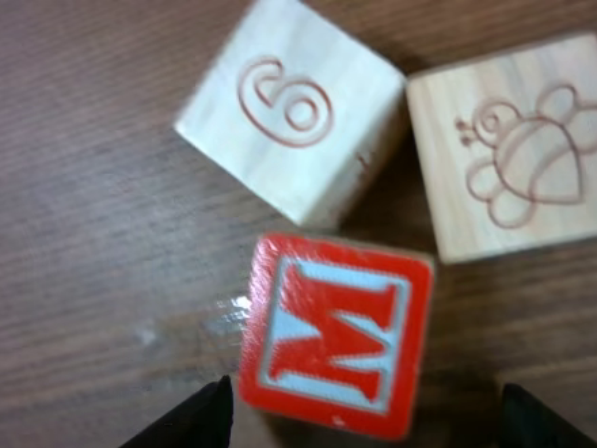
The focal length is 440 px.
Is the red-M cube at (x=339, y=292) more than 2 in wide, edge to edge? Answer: no
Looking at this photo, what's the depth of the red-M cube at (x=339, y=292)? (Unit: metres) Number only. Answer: 0.072
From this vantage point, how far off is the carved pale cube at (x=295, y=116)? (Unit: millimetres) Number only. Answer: 73
